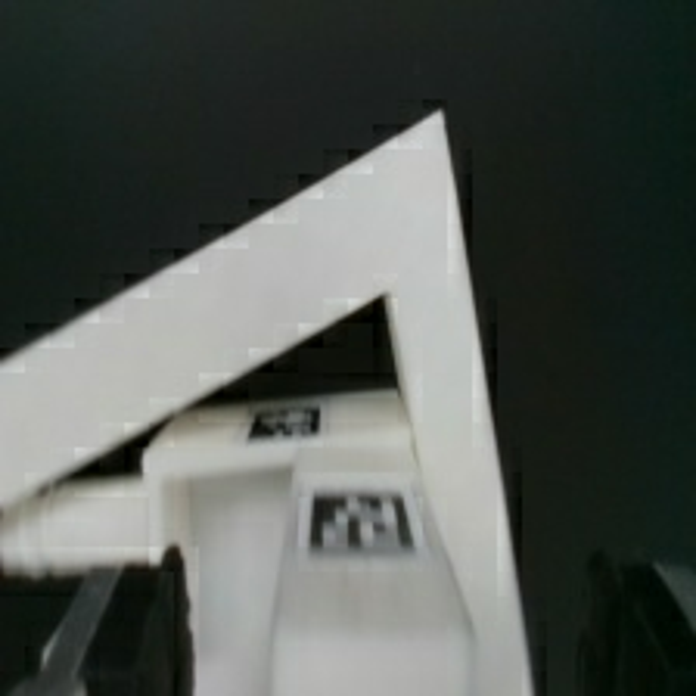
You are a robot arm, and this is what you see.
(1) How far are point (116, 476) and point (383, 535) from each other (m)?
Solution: Roughly 0.096 m.
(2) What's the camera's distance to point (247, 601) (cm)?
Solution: Roughly 15.9 cm.
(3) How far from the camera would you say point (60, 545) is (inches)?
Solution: Roughly 5.5 in.
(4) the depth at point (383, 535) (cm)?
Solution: Roughly 9.4 cm.
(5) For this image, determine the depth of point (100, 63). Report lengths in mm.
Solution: Roughly 144 mm.
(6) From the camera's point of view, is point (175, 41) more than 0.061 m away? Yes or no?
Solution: Yes.
